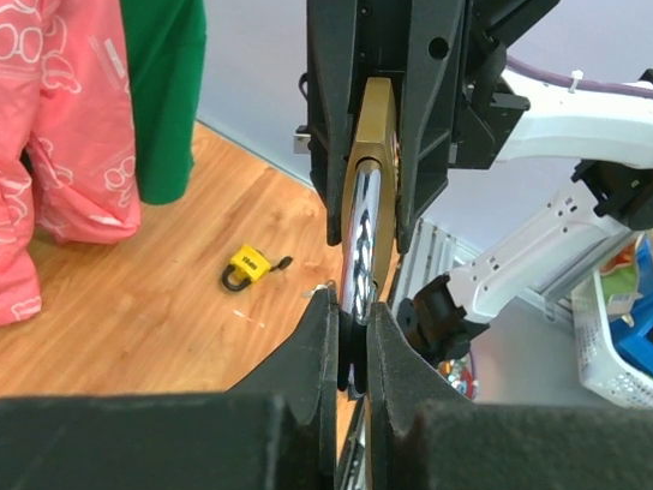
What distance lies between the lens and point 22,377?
50.2 cm

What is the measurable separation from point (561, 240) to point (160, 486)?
54.8 cm

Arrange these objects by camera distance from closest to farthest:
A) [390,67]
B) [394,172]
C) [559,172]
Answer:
[394,172] < [390,67] < [559,172]

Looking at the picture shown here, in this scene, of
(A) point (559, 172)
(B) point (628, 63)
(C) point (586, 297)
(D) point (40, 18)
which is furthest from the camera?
(C) point (586, 297)

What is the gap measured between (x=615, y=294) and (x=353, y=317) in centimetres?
84.3

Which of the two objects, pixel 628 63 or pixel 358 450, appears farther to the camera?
pixel 628 63

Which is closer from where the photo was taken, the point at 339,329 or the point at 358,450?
the point at 339,329

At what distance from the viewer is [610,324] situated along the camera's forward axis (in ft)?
2.703

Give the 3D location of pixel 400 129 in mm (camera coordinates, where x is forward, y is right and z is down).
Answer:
(188, 27, -42)

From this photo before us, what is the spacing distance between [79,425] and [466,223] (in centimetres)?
94.0

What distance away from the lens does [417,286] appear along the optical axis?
82.8cm

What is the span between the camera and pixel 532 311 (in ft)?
2.999

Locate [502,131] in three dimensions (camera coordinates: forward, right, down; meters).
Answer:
(0.353, 0.122, -0.079)

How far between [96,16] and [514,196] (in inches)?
27.54

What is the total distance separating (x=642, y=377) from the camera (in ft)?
2.496

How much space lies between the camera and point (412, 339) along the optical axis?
66.0 centimetres

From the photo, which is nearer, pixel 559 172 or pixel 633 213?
pixel 633 213

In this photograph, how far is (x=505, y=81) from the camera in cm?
36.3

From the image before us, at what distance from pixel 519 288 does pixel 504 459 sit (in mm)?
578

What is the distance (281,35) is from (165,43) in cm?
37.6

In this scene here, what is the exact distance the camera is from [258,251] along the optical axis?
2.272 feet

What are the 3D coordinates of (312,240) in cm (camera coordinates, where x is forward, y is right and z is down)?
(79.2, -2.0, -0.6)

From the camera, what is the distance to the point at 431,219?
948 mm
